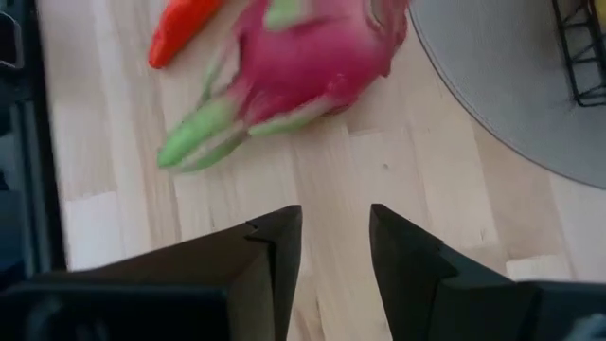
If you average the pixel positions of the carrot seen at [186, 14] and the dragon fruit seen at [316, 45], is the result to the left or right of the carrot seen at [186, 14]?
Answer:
right
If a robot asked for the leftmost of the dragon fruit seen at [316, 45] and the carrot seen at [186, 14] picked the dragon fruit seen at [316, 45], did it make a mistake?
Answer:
yes
